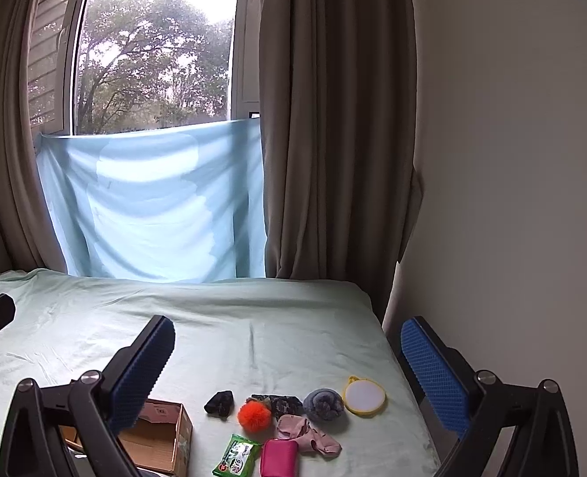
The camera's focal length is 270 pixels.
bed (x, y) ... column 241, row 329
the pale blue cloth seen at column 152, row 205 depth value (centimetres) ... 108.1
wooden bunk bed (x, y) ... wooden bunk bed not visible
